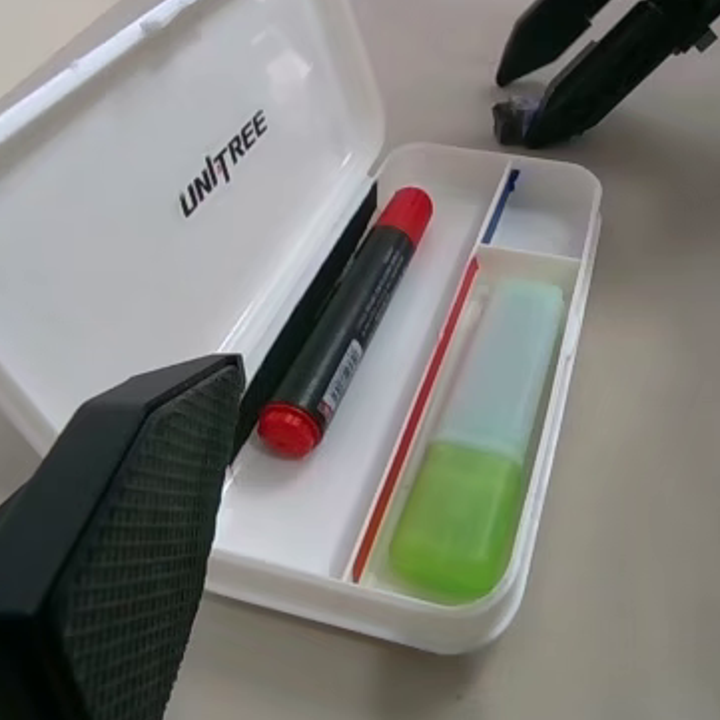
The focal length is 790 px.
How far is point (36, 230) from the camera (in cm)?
16.1
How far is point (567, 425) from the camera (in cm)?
22.5
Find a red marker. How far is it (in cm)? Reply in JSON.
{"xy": [294, 421], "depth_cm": 21.3}
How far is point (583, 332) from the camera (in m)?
0.255
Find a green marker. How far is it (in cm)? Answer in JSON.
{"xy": [459, 523], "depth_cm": 19.7}
